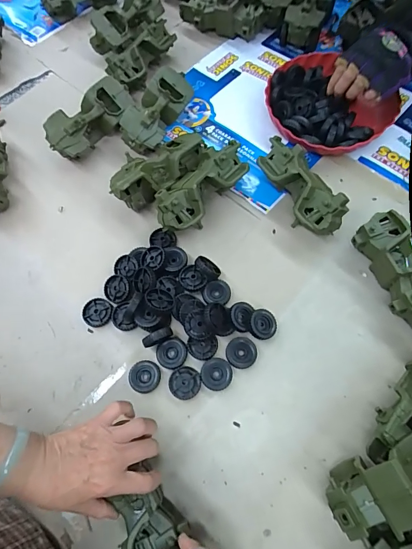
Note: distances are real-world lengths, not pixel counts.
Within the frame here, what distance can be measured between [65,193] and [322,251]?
0.476 metres

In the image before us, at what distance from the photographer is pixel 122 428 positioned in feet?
1.242

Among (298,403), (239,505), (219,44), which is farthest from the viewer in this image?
(219,44)

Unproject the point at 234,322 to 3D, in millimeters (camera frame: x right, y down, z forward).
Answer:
(42, 71, 521)

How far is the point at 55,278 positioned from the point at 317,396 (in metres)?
0.444

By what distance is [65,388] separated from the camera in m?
0.505

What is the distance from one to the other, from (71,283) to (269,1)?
76.8 cm

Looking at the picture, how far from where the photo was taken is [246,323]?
52.2cm

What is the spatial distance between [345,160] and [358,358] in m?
0.378

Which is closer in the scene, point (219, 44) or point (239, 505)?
point (239, 505)

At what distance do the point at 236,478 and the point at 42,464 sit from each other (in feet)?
0.784

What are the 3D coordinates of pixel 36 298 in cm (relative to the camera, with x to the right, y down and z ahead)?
(-27.5, 3.9, 56.8)

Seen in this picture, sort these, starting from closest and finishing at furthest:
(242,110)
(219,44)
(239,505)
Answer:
1. (239,505)
2. (242,110)
3. (219,44)

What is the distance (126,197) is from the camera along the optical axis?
58.3 centimetres

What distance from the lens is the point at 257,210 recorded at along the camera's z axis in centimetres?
61.8

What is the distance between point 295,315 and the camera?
54.2cm

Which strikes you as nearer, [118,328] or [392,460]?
[392,460]

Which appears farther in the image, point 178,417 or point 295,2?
point 295,2

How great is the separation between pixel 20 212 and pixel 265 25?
690 millimetres

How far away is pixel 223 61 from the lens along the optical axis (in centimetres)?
81.1

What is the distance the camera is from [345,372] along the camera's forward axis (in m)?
0.502

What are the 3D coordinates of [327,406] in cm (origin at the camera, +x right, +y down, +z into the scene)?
(16.7, 18.2, 48.3)

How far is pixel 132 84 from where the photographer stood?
2.520 feet
